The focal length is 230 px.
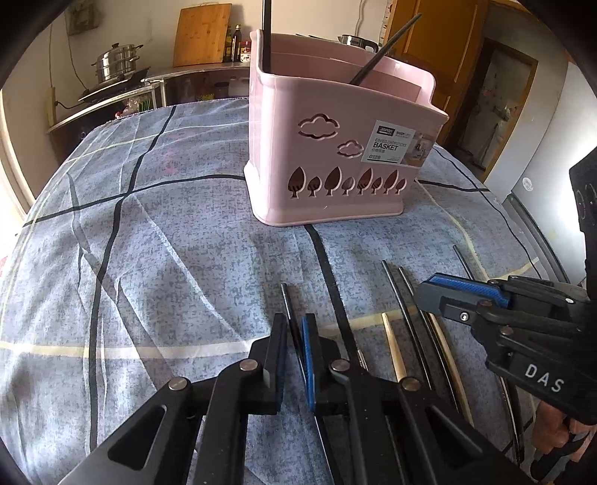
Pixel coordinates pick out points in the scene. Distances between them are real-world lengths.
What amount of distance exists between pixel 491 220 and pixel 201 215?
358 mm

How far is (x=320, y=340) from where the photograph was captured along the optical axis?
0.312ft

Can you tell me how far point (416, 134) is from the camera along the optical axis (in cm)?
13.3

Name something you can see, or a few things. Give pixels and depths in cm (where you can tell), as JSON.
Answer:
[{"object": "cutting board", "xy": [203, 33]}, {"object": "pink divided chopstick basket", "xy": [335, 157], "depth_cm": 14.0}, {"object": "steel pot", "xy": [115, 62]}, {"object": "black chopstick", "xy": [287, 302], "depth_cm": 13.3}, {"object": "cloth-covered table", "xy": [149, 223], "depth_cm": 15.3}]

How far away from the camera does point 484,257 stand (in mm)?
185

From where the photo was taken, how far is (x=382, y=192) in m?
0.181

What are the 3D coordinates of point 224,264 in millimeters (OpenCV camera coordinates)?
(-46, 2, 142)

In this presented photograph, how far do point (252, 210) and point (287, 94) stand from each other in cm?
9.7

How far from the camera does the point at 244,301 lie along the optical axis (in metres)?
0.129

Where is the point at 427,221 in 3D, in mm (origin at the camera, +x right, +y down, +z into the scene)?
(131, -40, 200)

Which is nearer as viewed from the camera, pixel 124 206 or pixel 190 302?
pixel 190 302

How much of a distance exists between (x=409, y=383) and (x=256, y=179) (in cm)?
16.5

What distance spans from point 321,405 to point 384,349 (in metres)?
0.074

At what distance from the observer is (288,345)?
0.386 ft

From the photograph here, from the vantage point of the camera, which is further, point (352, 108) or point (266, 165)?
point (266, 165)

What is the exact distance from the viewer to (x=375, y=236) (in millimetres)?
176

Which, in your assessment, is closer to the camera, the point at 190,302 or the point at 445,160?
the point at 190,302

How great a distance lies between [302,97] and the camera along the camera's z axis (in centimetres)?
9.9
